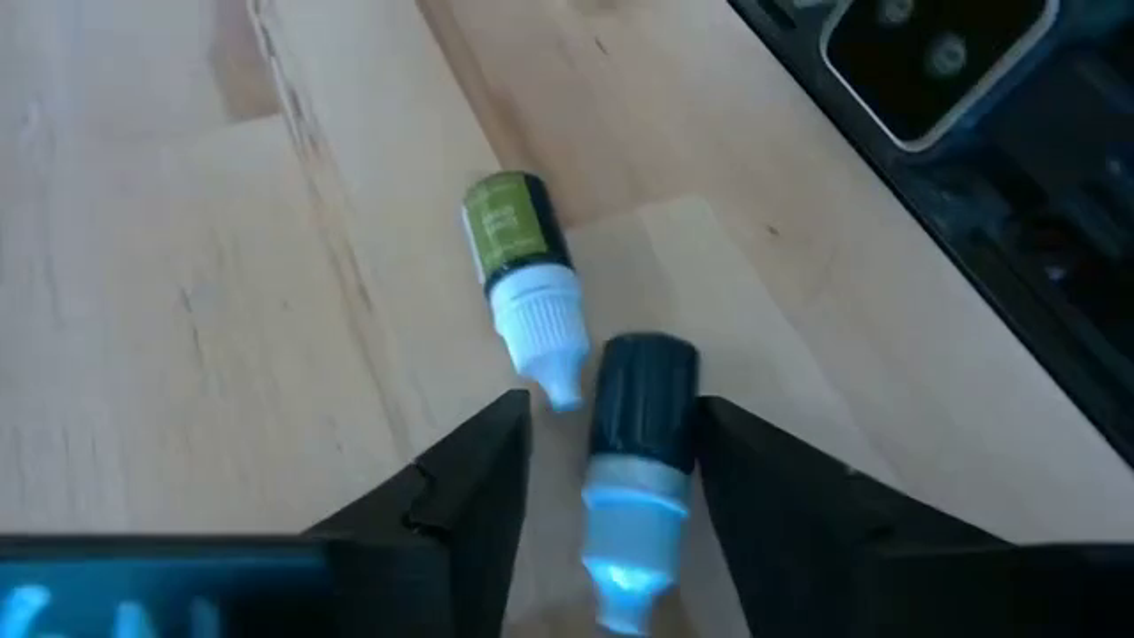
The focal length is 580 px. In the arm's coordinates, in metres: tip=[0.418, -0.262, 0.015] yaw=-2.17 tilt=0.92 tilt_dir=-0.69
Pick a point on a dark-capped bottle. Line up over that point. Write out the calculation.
Dark-capped bottle: pixel (640, 463)
Spot straight below the gripper: (624, 423)
Gap right in the image ≈ 0.001 m
Gap up in the image ≈ -0.012 m
Image right, in the arm's axes = (cos(yaw), sin(yaw)) = (cos(-2.17), sin(-2.17)) = (-0.564, -0.826)
Image up, in the arm's axes = (-sin(yaw), cos(yaw)) = (0.826, -0.564)
Move = gap right * image right + gap up * image up = 0.001 * (-0.564, -0.826) + (-0.012) * (0.826, -0.564) = (-0.010, 0.006) m
New position = tip + move = (0.418, -0.262) + (-0.010, 0.006) = (0.408, -0.256) m
Length of the move = sqrt((-0.010)^2 + 0.006^2) = 0.012 m
Lined up to begin with (within 0.02 m)? 0.012 < 0.02, so yes
